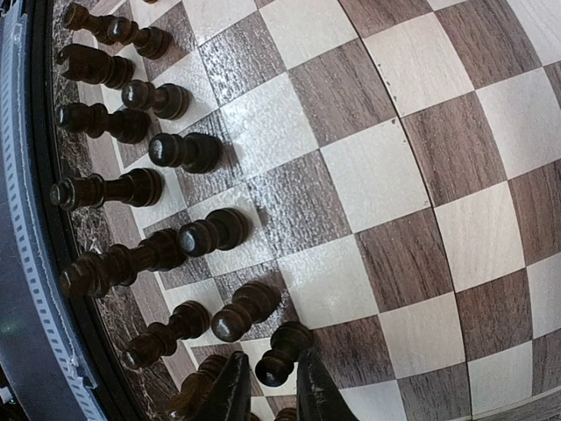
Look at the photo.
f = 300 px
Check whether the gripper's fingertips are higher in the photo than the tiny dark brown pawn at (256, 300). no
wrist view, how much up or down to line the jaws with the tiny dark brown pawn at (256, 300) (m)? 0.014 up
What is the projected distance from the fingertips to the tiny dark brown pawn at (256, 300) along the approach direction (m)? 0.018
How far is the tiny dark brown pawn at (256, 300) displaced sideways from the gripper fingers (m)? 0.006 to the left
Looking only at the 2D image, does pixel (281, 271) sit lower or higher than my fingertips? higher
